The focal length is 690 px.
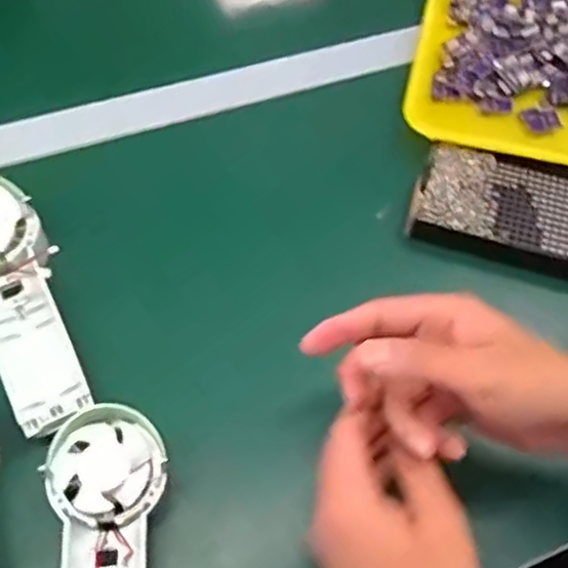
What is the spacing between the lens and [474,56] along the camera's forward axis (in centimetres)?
57.6

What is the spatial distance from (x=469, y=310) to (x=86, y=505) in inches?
8.90

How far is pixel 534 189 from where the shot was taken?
1.678 ft

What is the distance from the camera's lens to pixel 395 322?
1.205ft

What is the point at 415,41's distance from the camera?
0.574 meters

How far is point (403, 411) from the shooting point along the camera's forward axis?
0.356 meters

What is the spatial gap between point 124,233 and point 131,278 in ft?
0.115

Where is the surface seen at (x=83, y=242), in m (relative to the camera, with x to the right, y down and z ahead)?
(-0.150, -0.031, 0.530)

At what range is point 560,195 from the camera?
0.509 metres

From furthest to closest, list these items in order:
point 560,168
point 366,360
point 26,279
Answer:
1. point 560,168
2. point 26,279
3. point 366,360

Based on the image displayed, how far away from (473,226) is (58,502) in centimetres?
32.5

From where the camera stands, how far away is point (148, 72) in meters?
1.021

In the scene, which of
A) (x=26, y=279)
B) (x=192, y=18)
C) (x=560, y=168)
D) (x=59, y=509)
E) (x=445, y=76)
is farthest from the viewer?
(x=192, y=18)

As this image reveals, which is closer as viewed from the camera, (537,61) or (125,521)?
(125,521)

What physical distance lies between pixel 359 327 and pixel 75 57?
79.1 cm

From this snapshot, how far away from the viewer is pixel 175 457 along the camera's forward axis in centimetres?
52.7

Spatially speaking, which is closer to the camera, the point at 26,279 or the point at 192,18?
the point at 26,279

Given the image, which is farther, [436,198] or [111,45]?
[111,45]

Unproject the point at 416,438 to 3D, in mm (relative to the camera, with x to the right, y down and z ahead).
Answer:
(68, 78, 346)

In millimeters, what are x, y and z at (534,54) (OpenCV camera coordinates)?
(211, -192, 563)

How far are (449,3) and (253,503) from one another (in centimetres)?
46.1

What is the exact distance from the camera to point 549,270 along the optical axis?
1.594 feet

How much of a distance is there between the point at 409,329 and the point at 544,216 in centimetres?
20.2
